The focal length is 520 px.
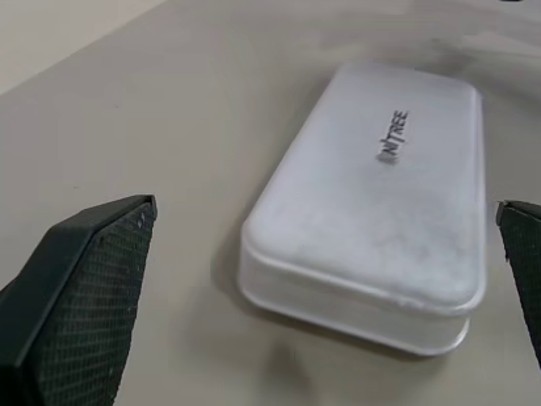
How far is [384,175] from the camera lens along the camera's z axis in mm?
216

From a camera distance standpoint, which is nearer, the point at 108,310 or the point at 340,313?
the point at 108,310

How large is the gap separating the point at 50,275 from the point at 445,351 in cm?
14.1

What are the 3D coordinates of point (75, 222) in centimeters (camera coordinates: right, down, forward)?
(-3.0, 0.3, 8.2)

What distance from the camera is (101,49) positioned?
0.38 metres

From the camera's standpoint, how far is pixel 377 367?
0.17 metres

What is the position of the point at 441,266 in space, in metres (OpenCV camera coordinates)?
(0.058, 0.021, 0.172)

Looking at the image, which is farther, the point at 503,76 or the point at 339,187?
the point at 503,76

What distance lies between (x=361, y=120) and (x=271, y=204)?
0.277ft

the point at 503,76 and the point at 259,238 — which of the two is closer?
the point at 259,238

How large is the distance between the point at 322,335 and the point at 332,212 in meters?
0.04

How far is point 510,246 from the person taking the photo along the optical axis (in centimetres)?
9.9

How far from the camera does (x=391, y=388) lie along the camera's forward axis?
0.16m

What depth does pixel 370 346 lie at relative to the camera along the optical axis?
0.576 feet

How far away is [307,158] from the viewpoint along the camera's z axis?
223 millimetres

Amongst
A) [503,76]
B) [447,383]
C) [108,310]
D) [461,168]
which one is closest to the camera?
[108,310]

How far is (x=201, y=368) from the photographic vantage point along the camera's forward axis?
167 millimetres

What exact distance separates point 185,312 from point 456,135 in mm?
153

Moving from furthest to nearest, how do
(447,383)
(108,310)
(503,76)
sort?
(503,76) → (447,383) → (108,310)

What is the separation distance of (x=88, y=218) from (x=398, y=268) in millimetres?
115

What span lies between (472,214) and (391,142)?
0.189 ft

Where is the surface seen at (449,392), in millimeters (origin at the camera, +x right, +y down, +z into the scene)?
(56, 59, 161)

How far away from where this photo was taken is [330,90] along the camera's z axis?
0.28 metres
